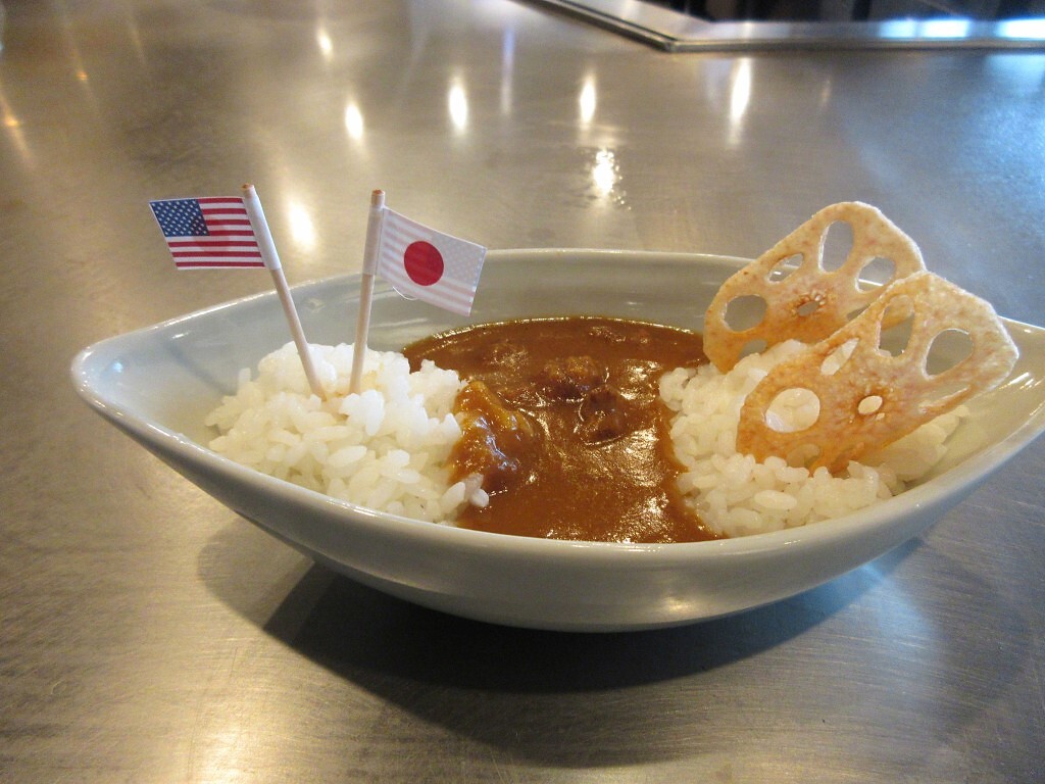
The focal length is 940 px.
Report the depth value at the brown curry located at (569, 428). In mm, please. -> 295
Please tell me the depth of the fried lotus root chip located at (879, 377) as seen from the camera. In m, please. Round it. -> 0.25
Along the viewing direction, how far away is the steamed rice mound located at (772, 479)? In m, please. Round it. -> 0.26
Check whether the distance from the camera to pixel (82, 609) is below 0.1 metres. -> no
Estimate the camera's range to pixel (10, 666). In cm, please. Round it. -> 25
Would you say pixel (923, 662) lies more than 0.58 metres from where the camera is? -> no
